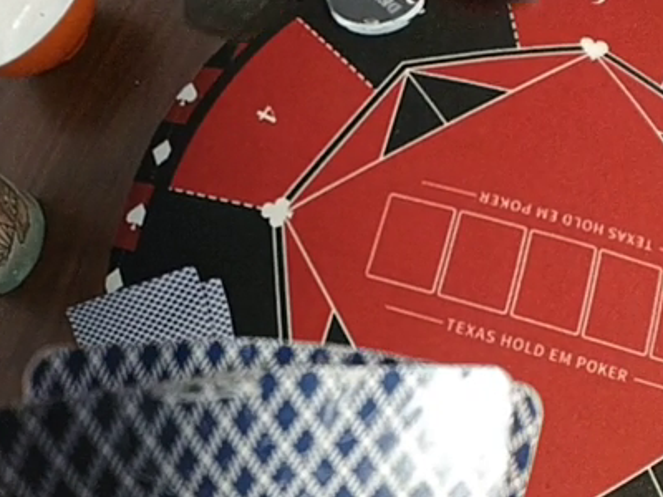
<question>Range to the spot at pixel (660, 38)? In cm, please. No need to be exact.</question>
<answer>Roughly 28cm from the viewpoint.</answer>
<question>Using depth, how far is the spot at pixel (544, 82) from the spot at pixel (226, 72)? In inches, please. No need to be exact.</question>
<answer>About 7in.</answer>
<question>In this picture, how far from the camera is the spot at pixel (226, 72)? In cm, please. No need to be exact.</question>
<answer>33cm from the camera.</answer>
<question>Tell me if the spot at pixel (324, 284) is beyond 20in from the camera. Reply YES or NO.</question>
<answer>NO</answer>
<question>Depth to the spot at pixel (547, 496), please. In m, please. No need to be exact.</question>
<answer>Approximately 0.23m.</answer>
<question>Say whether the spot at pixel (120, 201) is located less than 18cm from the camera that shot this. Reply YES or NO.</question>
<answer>NO</answer>
